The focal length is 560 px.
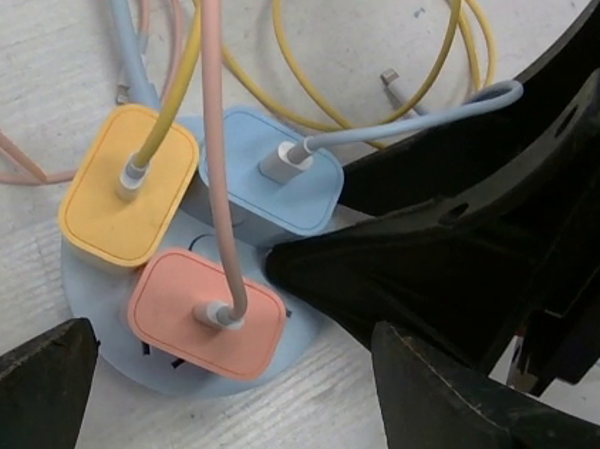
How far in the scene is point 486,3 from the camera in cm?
29.5

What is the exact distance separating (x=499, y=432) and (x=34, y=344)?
0.318 ft

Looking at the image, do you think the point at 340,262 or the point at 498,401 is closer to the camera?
the point at 498,401

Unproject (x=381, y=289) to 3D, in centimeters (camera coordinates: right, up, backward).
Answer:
(2.5, -2.0, -17.3)

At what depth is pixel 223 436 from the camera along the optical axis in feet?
0.703

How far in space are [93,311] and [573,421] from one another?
0.147 meters

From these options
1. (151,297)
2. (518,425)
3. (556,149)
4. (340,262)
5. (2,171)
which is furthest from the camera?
(2,171)

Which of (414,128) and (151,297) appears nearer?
(151,297)

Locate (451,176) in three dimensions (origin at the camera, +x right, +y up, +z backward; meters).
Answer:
(0.054, 0.017, -0.207)

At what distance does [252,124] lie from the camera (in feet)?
0.544

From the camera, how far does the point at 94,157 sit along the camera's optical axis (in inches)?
5.76

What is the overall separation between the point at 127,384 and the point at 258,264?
7.0 cm

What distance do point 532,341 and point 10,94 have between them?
0.198 metres

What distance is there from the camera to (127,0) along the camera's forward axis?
21.8cm

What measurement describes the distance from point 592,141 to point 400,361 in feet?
0.188

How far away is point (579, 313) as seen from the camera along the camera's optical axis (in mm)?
144

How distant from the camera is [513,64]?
296 mm

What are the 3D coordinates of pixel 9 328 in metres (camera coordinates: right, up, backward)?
(-0.105, -0.038, -0.191)

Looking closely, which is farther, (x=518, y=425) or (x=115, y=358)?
(x=115, y=358)

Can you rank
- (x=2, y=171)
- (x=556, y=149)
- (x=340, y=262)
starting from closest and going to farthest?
(x=556, y=149) → (x=340, y=262) → (x=2, y=171)

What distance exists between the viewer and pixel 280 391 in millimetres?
226

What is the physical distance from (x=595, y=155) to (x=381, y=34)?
173 millimetres

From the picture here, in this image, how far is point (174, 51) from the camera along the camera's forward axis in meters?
0.230
